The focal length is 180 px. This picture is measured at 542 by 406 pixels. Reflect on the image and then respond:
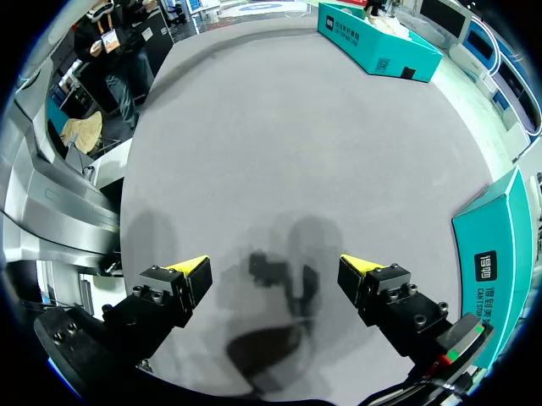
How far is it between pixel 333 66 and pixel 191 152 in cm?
40.2

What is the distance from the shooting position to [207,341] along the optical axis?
17.9 centimetres

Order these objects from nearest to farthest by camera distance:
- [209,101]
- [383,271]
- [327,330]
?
[383,271] < [327,330] < [209,101]

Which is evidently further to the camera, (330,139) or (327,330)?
(330,139)

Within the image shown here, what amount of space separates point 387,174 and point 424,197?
88 millimetres

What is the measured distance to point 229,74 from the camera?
1.206 ft

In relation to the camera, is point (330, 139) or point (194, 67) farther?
point (194, 67)

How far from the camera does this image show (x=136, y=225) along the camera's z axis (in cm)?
24.6

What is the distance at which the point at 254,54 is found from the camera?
400mm

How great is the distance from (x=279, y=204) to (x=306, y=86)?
10.43 inches

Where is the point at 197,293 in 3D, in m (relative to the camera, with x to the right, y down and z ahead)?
(-0.045, 0.058, 0.087)

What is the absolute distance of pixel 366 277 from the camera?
2.89 inches

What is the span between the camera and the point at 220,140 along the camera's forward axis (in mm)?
291

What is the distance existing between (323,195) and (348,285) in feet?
0.55

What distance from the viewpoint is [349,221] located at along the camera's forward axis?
0.23 metres

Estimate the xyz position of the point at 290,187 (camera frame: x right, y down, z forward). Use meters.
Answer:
(0.022, -0.010, 0.254)

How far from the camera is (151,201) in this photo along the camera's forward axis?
25.9cm

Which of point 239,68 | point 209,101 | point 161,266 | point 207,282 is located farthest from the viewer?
point 239,68

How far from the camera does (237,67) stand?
378 mm

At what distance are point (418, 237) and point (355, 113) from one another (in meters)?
0.25

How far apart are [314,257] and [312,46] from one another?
1.893ft

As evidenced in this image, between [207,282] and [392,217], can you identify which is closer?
[207,282]

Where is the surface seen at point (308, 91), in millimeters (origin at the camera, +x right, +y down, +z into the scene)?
(70, -213, 323)
